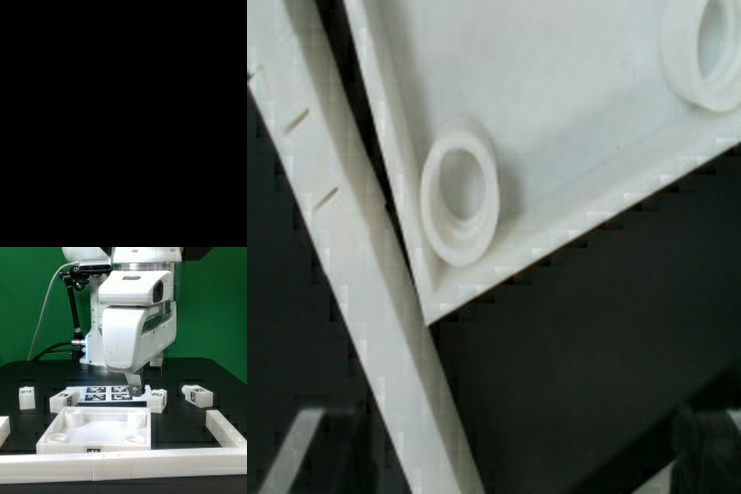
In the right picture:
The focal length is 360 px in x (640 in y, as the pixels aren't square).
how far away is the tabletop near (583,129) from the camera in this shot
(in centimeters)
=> Around 17.2 cm
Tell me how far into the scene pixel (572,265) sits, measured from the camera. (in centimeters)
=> Around 18.5 cm
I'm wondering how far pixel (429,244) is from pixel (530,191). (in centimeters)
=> Around 5.1 cm
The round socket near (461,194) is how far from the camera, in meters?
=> Around 0.173 m
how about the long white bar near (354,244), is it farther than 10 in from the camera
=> No
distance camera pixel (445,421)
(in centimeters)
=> Around 17.8 cm
